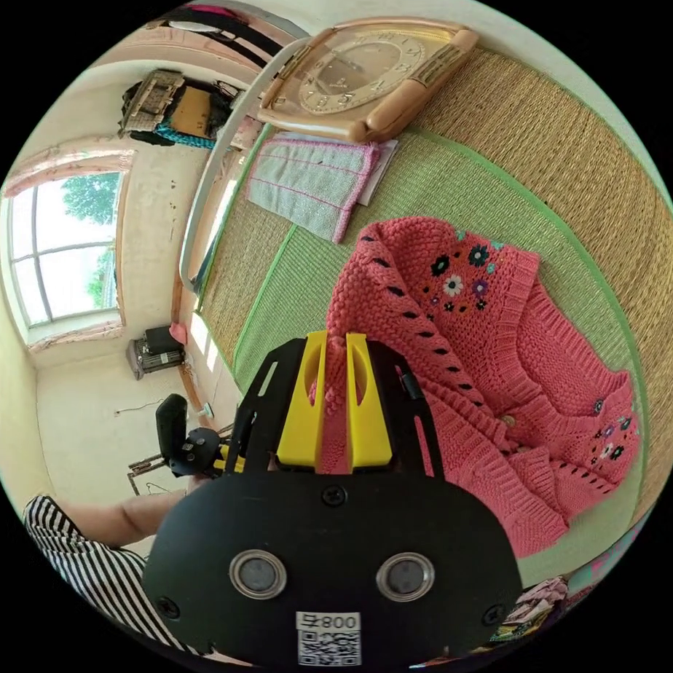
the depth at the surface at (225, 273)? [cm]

45.4 centimetres

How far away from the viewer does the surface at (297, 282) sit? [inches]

12.9 inches

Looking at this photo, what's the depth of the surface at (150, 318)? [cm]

228.1 centimetres

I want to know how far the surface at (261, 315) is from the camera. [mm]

398 millimetres

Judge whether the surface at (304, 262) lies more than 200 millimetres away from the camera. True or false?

true

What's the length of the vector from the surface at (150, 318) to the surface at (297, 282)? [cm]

331.4 centimetres

